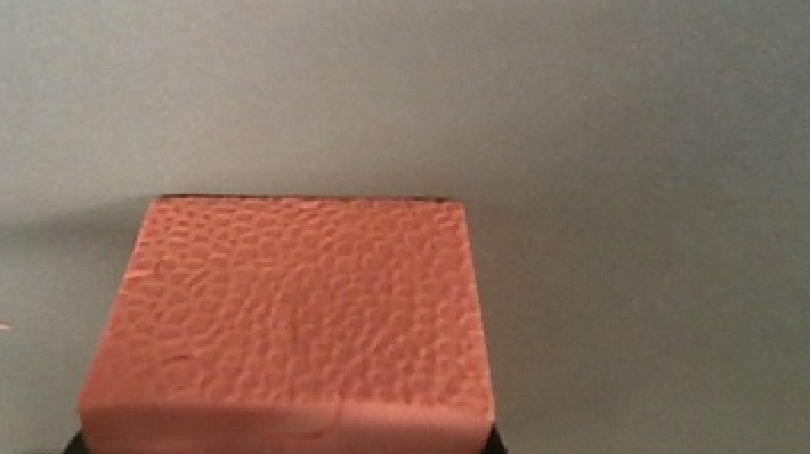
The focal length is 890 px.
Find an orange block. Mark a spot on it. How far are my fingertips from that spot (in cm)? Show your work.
Where the fingertips would meet: pixel (298, 446), depth: about 16.4 cm
Orange block: pixel (288, 400), depth: about 11.9 cm
Ahead = object depth - fingertip depth = 11.9 - 16.4 = -4.5 cm
Right of the fingertips: about 0.1 cm
Down from the fingertips: about -2.3 cm
Distance = sqrt(ahead^2 + right^2 + down^2) = sqrt((-4.5)^2 + 0.1^2 + (-2.3)^2) = 5.1 cm
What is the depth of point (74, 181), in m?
0.171
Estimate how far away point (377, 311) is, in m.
0.138
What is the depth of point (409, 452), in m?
0.121
